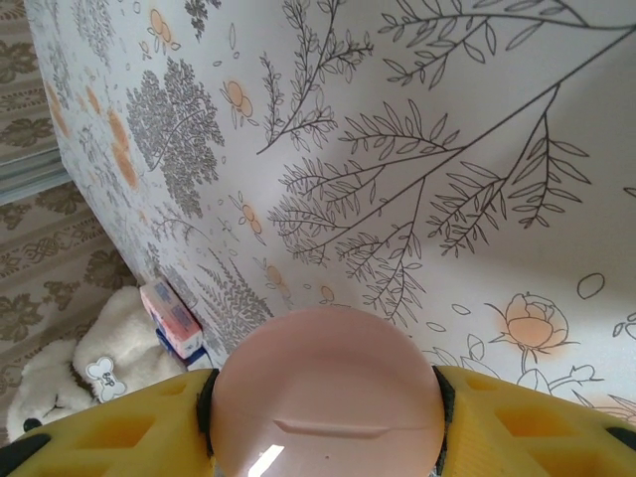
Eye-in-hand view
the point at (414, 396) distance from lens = 75 mm.
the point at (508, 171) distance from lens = 91 mm.
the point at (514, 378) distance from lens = 120 mm.
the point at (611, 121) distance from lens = 72 mm.
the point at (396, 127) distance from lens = 108 mm.
